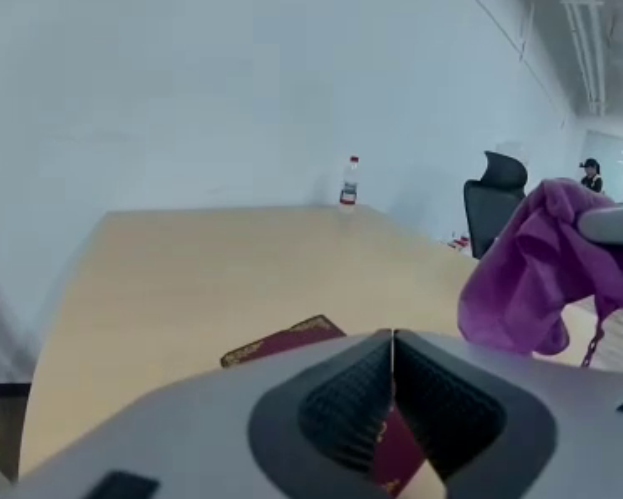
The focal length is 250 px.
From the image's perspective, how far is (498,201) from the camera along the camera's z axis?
1.016 metres

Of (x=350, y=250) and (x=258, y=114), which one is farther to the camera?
(x=258, y=114)

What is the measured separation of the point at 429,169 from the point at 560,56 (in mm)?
3032

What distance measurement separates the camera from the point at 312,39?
0.767 metres

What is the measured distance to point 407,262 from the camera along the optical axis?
680mm

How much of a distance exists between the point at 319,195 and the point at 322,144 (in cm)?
22.1

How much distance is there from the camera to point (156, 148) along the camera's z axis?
75.3 centimetres

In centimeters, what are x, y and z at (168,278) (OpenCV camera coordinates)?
(-28.7, 6.4, 50.9)

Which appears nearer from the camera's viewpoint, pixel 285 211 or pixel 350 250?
pixel 350 250

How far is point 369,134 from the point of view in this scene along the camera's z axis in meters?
1.076

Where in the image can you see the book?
(283, 345)

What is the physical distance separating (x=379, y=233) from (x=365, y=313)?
45.9cm

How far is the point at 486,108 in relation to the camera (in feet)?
4.472

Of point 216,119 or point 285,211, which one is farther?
point 285,211

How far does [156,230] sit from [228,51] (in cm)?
59.9

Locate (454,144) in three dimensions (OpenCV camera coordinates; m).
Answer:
(0.925, -0.685, 1.376)

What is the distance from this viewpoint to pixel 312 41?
0.770 metres

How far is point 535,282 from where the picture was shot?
0.142 meters
